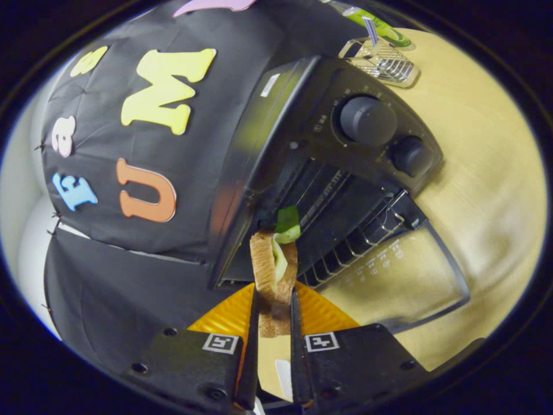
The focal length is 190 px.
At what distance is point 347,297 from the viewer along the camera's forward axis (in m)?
0.233

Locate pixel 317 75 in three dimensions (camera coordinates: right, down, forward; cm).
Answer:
(2.2, -7.9, 7.0)

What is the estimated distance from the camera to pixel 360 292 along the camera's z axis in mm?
216

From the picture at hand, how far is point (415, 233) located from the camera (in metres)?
0.171

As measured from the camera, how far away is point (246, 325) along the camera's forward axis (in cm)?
7.9

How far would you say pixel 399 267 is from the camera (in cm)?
17.7

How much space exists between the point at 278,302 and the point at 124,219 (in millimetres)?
889

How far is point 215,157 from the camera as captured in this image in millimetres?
564

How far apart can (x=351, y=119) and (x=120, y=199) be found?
0.876 meters

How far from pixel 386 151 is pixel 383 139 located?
0.026 m

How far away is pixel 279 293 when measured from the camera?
117mm

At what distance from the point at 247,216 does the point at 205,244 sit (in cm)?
73.9

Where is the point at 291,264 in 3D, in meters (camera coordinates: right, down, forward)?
(0.011, 0.048, 0.130)

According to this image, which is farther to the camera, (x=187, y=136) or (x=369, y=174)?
(x=187, y=136)

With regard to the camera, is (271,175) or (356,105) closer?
(356,105)

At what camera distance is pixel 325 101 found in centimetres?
8.2

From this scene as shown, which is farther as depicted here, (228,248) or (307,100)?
(228,248)
